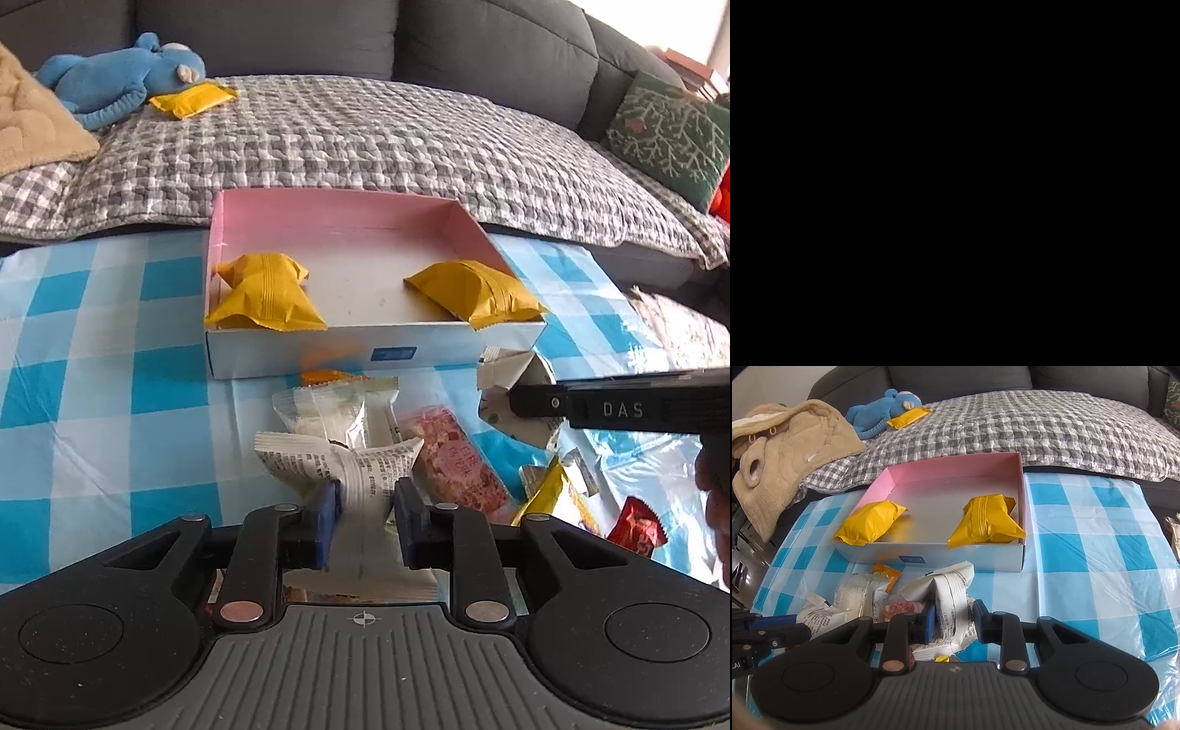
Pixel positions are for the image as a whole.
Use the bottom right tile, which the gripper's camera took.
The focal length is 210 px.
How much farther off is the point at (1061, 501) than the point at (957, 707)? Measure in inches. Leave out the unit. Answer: 9.0
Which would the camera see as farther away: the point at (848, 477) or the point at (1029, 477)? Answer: point at (848, 477)
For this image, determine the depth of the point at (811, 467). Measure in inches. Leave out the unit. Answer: 17.8
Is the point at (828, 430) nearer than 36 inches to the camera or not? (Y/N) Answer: Y
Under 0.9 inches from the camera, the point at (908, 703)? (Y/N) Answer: N
